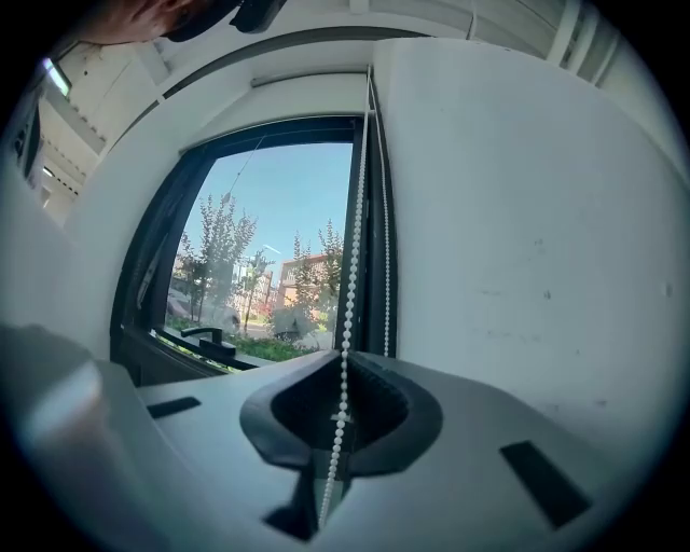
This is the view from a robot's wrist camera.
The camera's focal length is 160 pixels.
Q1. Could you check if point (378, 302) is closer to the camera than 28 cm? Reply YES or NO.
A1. YES

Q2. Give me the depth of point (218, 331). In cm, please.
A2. Its depth is about 33.5 cm.

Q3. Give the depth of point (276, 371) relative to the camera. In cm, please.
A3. Maybe 6.8 cm.

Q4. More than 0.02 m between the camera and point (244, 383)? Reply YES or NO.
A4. YES

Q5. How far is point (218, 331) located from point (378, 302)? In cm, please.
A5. I get 39.9 cm.

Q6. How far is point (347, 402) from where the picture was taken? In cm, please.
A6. Somewhere near 9.4 cm.

